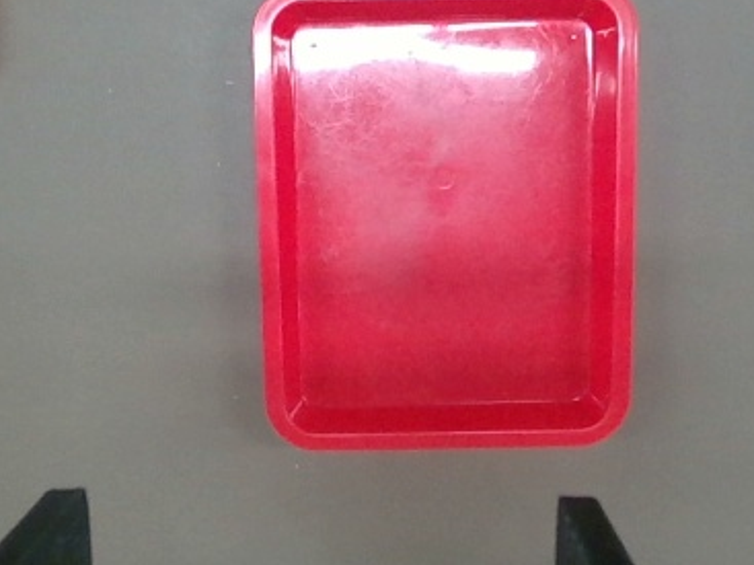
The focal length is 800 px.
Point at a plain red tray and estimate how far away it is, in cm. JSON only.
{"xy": [444, 122], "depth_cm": 57.6}
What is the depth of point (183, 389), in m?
0.604
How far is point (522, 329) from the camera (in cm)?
59.5
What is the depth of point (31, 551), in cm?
12.6
